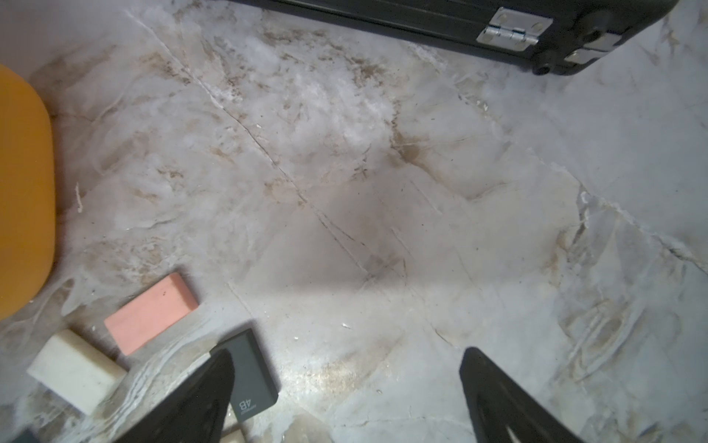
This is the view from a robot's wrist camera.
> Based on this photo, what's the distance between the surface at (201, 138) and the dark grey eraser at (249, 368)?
About 13.9cm, straight-line.
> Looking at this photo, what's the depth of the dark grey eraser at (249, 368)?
Approximately 15.0cm.
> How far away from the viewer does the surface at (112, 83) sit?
Its depth is about 16.1cm.
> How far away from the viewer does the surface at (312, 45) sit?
It's 17.1cm away.
